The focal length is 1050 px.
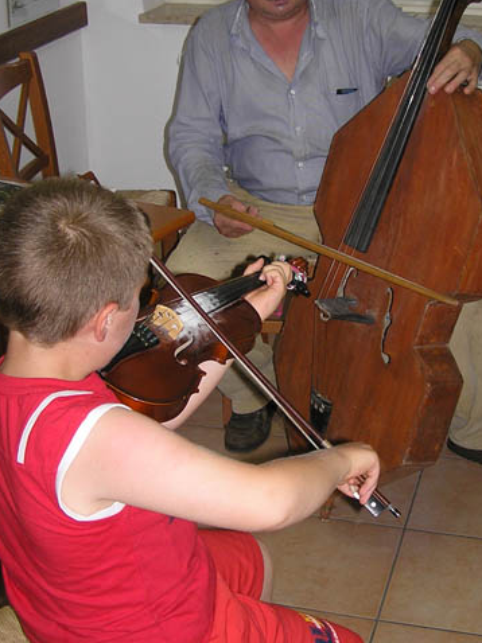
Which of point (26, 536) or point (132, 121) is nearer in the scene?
point (26, 536)

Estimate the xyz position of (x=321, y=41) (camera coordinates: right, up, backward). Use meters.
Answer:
(0.20, 0.69, -2.55)

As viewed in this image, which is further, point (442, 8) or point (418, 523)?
point (418, 523)

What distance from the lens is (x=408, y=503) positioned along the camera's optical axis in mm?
2490

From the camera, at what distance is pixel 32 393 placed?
115 centimetres

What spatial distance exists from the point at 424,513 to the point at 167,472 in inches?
58.7

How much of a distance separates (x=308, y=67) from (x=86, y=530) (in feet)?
5.52

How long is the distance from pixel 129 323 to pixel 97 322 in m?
0.06

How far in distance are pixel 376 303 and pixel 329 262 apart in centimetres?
18

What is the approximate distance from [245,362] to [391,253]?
58 cm

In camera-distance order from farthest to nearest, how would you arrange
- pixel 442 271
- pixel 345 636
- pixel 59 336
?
pixel 442 271, pixel 345 636, pixel 59 336

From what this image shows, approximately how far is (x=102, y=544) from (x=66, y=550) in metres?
0.04

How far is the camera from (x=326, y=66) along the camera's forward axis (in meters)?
2.56

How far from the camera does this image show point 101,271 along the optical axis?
1123 mm

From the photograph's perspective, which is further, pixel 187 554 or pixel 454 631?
pixel 454 631

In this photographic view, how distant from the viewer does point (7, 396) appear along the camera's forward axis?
1168 millimetres

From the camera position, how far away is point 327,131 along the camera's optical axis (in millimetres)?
2583

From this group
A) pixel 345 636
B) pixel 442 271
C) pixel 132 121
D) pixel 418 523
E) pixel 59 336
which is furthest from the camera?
pixel 132 121

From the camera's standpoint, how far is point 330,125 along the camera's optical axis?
258 centimetres

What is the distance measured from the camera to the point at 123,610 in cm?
123

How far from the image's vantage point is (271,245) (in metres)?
2.60

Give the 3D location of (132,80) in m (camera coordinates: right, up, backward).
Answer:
(-0.38, 0.85, -3.68)

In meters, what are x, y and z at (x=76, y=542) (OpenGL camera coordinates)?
(-0.18, -0.24, -1.15)
